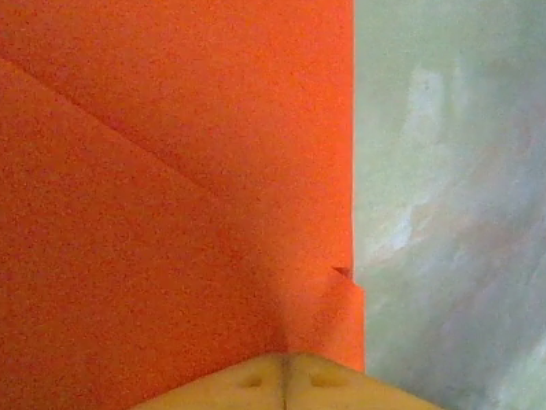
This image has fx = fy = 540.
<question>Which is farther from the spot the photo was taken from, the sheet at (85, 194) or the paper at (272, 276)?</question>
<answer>The paper.</answer>
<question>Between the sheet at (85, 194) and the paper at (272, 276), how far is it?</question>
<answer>3 cm.</answer>
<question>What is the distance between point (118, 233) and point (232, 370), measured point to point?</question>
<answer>3 cm.</answer>
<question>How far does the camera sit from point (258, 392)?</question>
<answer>8 cm.</answer>
